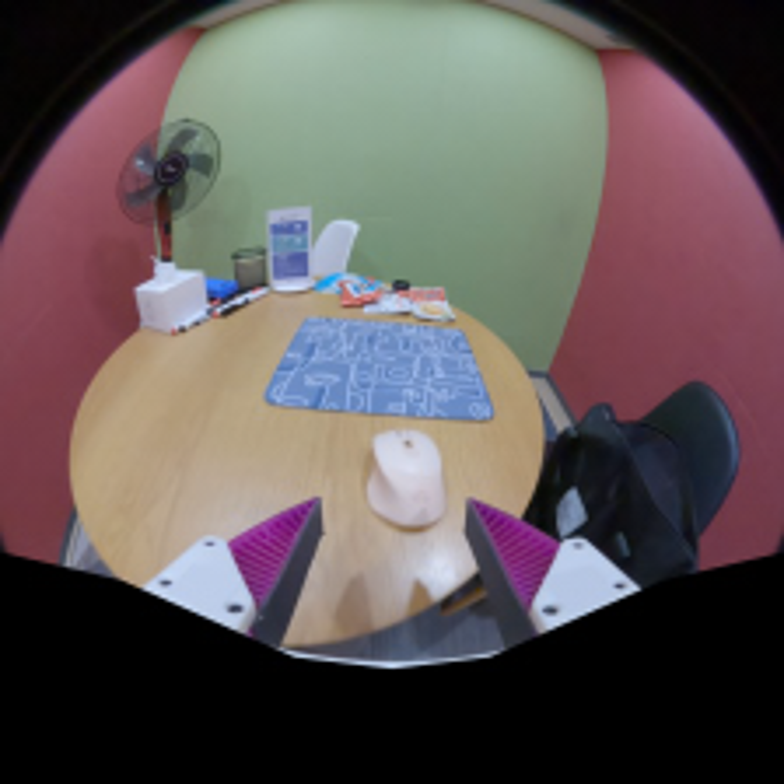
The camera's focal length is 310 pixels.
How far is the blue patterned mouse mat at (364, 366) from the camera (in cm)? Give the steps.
Physical size ≈ 30.2 cm
Edges: (280, 360), (479, 376)
Apparent size = √((479 - 280)² + (376 - 360)²) = 200 px
Depth = focal length × physical size / apparent size = 310 × 30.2 / 200 = 46.8 cm
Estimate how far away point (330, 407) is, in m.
0.370
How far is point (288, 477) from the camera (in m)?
0.285
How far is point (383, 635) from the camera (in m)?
0.714
